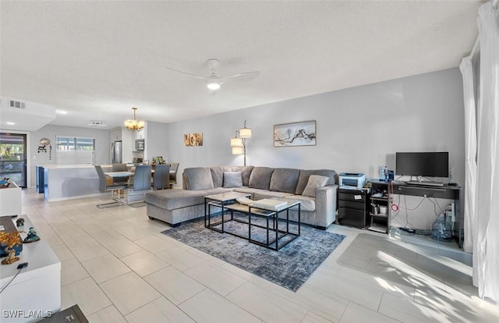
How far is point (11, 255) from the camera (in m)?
1.435
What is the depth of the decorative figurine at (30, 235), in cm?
179.5
